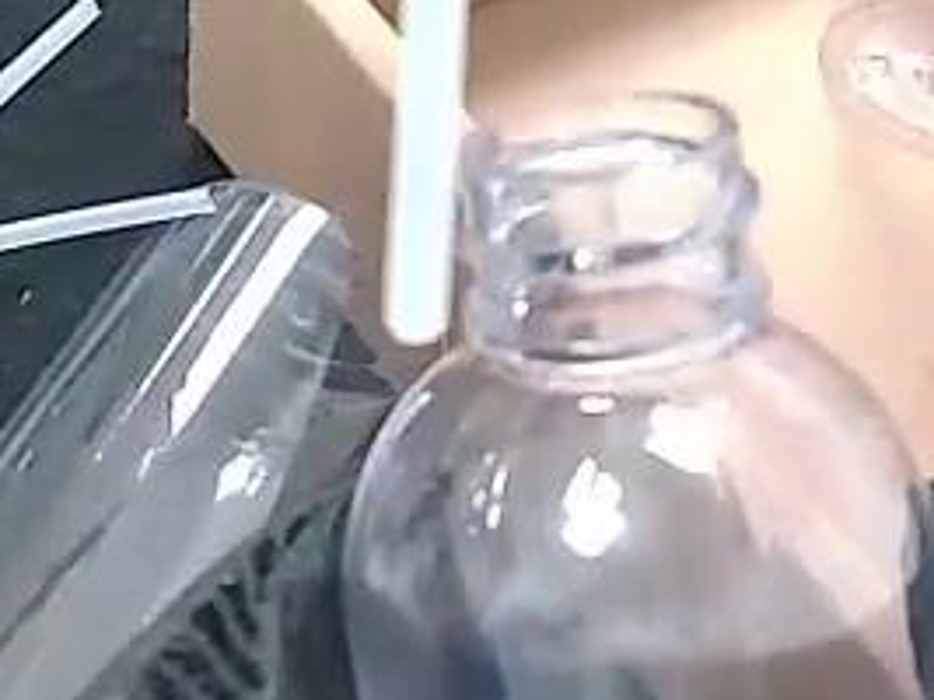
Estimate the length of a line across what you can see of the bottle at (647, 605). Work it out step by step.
Real size: about 3.8 cm
Opposite edges: (348, 605), (911, 605)
Size in the image = 911 - 348 = 563 px
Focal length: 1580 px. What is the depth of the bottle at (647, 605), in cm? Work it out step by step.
Depth = focal length * real size / size in the image = 1580 * 3.8 / 563 = 10.7 cm
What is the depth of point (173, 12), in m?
0.245
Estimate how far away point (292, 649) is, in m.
0.104
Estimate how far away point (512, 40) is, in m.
0.268
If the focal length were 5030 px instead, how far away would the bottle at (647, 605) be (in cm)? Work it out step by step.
Depth = focal length * real size / size in the image = 5030 * 3.8 / 563 = 34.0 cm
